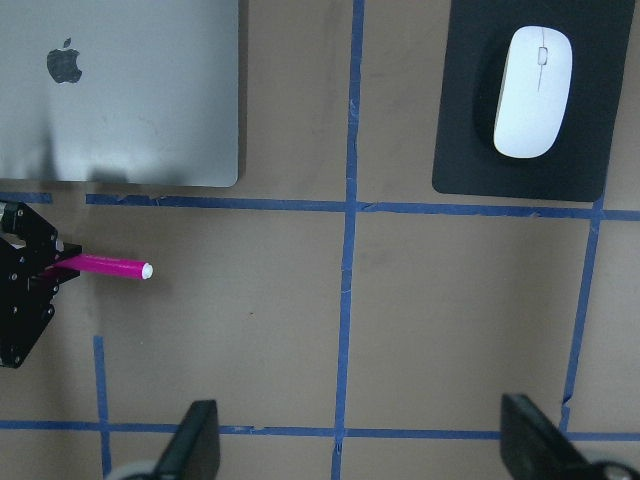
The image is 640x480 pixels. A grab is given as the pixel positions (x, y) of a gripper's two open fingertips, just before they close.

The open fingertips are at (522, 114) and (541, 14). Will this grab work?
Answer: No

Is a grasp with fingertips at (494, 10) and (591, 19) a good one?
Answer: No

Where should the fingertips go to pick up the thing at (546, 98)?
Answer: [[484, 88], [570, 99]]

